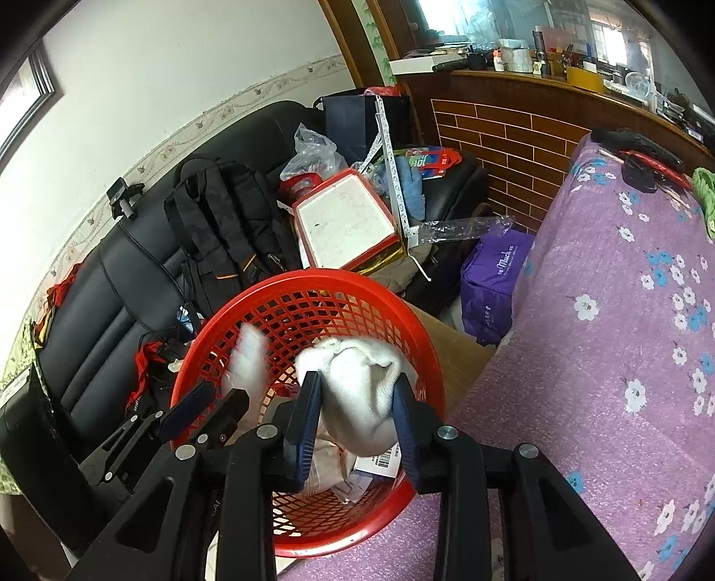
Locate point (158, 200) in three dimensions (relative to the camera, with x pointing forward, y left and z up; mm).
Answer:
(720, 669, 373)

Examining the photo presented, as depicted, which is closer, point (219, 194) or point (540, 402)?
point (540, 402)

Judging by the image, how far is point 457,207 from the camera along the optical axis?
0.739 meters

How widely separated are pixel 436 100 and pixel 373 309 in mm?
941

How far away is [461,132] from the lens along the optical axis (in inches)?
29.55

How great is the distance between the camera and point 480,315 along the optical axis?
86.5cm

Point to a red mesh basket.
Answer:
[340, 279]

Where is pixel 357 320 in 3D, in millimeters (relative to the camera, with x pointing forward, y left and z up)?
(227, -4, -9)

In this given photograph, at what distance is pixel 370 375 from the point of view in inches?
4.26

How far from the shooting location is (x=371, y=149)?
2.429 feet

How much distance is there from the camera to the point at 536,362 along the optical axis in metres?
0.152

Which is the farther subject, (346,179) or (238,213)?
(346,179)

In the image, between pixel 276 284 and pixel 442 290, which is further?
pixel 442 290

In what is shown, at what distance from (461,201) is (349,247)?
405 millimetres

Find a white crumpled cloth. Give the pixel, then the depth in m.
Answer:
[358,398], 0.104 m

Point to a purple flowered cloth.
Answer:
(603, 358)

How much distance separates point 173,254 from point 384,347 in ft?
3.039

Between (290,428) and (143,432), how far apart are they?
136mm

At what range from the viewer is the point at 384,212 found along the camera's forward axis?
1.986 feet

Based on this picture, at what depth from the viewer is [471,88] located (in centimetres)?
57.8
